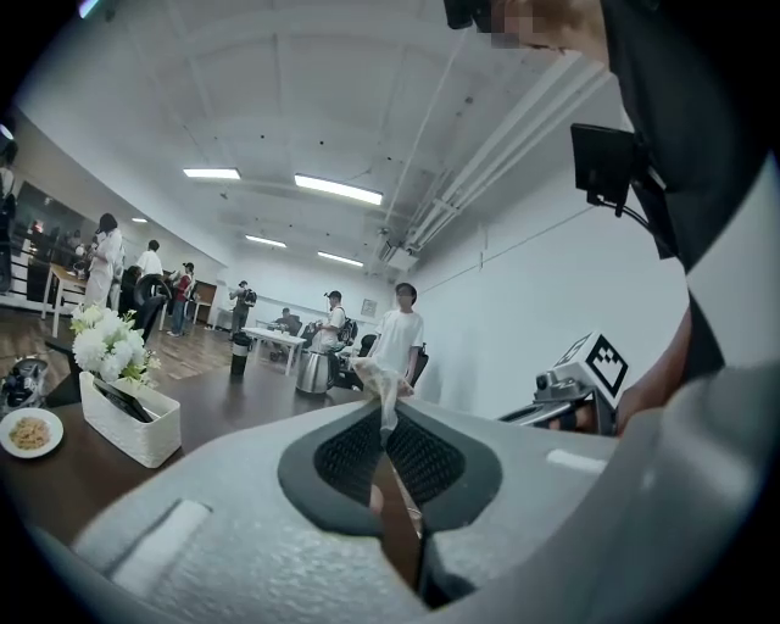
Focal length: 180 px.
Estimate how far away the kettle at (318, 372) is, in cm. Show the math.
True span ≈ 15.9 cm
Edges: (299, 370), (332, 375)
Apparent span = √((332 - 299)² + (375 - 370)²) = 33 px
Depth = focal length · true span / apparent span = 180 · 15.9 / 33 = 86.7 cm
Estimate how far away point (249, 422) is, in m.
0.44
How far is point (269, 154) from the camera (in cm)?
229.5
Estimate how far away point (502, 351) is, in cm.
141.9
